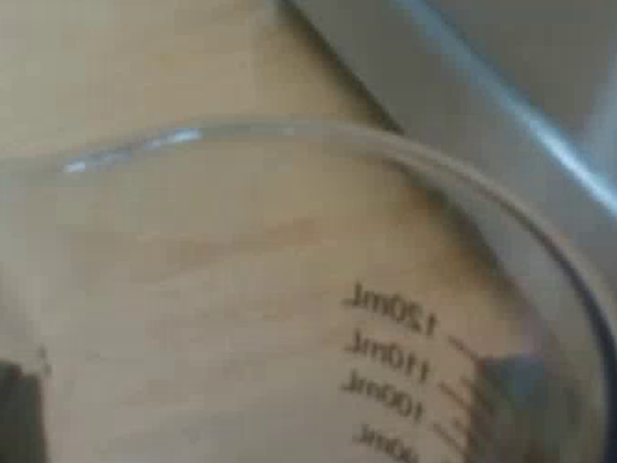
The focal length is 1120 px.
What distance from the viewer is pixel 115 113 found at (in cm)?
28.8

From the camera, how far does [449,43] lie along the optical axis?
0.733ft

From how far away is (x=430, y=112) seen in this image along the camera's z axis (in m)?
0.237

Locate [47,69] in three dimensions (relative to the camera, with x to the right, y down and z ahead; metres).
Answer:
(-0.072, -0.045, 0.303)

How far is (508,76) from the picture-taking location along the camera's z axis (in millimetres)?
209

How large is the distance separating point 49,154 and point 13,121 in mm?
18

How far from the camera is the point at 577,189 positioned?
195 millimetres

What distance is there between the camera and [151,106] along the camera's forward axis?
289 mm

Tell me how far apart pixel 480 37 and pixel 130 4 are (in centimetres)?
14.3

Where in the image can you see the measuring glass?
(223, 265)

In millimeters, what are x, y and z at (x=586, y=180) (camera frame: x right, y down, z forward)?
(46, -9, 193)

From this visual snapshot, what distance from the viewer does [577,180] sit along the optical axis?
19.4 cm

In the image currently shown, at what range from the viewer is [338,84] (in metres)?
0.295
